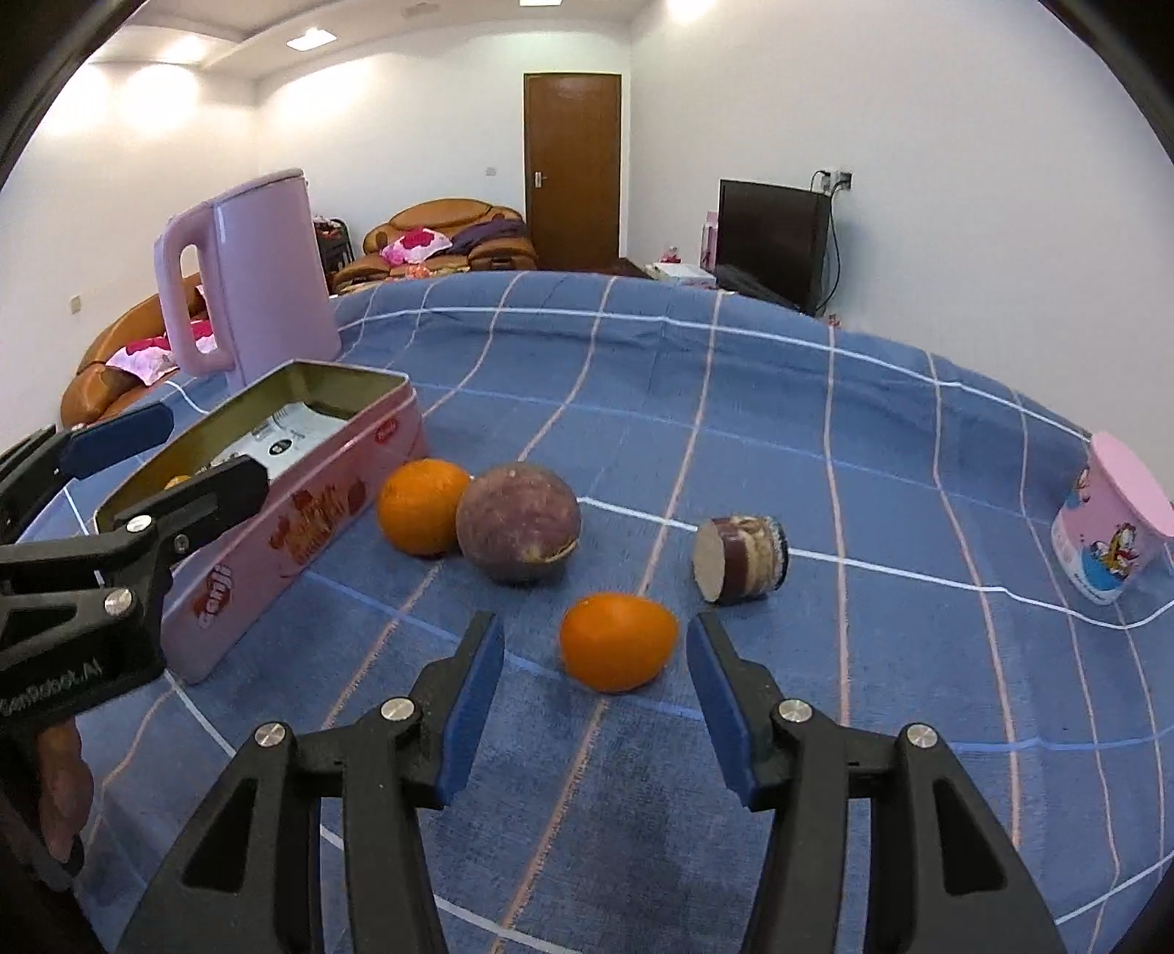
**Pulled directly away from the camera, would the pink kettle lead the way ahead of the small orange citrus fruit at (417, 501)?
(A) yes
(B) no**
(A)

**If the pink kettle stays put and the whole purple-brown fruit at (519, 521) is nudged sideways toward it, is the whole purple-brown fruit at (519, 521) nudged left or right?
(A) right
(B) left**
(B)

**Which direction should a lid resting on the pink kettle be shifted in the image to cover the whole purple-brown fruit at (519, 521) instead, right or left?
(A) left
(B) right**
(B)

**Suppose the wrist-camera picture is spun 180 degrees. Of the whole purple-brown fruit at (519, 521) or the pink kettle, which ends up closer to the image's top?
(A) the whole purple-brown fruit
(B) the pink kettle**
(A)

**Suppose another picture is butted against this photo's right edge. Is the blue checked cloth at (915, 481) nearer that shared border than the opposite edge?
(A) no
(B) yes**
(B)

